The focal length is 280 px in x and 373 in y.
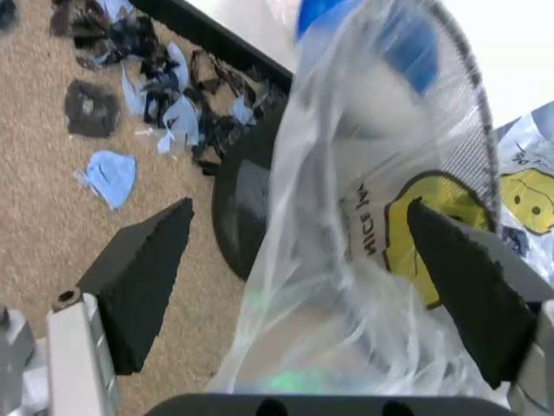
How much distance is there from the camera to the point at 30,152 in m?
0.324

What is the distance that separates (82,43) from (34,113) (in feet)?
0.309

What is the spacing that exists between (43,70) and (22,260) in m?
0.175

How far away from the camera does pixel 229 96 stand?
1.592 ft

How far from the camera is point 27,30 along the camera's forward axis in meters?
0.342

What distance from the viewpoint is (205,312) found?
15.91 inches

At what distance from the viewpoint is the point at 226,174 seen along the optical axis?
417mm

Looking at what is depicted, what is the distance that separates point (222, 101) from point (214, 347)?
295 millimetres

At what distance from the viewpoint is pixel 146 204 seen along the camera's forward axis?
0.381 m

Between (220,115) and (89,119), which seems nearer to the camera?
(89,119)

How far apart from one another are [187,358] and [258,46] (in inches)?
15.08

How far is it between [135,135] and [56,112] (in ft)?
0.292

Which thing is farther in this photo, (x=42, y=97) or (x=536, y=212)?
(x=536, y=212)

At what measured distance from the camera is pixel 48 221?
322 mm

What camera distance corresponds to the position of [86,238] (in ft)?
1.109

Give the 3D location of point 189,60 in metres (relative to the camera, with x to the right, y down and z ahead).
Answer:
(-0.140, -0.180, 0.453)

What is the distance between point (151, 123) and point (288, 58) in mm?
253

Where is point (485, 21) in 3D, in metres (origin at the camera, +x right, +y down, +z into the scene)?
(0.312, -0.209, 0.417)

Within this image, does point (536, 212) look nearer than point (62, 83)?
No

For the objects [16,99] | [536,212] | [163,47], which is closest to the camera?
[16,99]

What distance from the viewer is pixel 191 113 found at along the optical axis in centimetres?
42.2

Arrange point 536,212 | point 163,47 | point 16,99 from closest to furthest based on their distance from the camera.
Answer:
point 16,99
point 163,47
point 536,212

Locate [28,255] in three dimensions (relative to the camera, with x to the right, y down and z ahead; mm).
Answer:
(-274, 38, 308)
